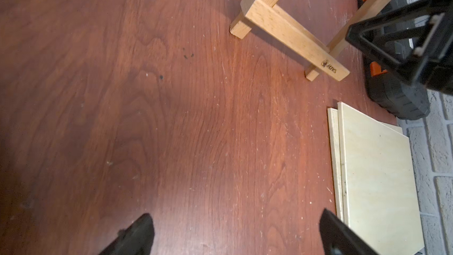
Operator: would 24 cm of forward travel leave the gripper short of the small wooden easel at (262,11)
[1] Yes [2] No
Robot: [2] No
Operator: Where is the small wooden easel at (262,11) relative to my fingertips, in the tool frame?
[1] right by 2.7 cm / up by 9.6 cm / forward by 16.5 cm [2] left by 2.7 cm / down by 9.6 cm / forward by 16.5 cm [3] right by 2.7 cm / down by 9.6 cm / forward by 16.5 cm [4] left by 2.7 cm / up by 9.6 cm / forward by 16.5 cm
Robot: [1] right by 2.7 cm / up by 9.6 cm / forward by 16.5 cm
